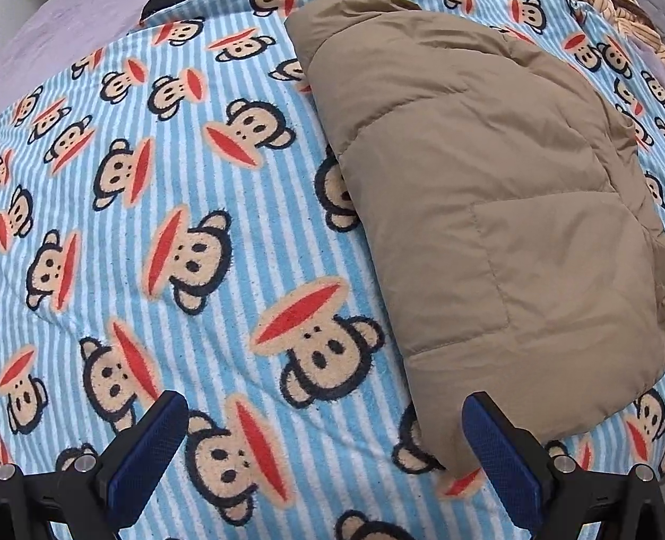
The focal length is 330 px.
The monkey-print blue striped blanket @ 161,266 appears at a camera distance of 22.5 cm.
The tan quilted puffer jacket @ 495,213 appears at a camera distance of 14.5 cm.
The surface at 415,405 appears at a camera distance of 16.8 cm.
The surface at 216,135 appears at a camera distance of 27.2 cm.
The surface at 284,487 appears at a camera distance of 17.8 cm.
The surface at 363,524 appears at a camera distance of 16.4 cm.
